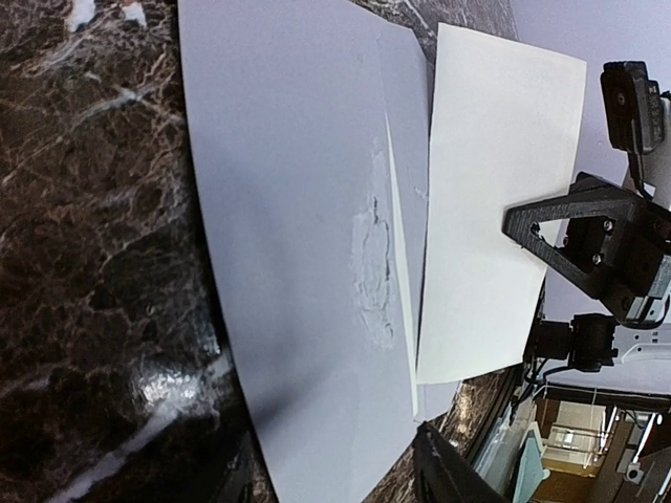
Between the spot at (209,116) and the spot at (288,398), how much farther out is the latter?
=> 0.024 metres.
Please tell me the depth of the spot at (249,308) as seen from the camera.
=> 0.094 metres.
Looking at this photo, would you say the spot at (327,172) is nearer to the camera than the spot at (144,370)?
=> No.
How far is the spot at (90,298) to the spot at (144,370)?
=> 0.021 metres.
